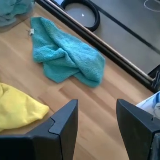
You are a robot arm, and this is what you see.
Input: Is 0.7 m more than the distance from the fingertips to the teal towel located at column 67, row 53?
Output: Yes.
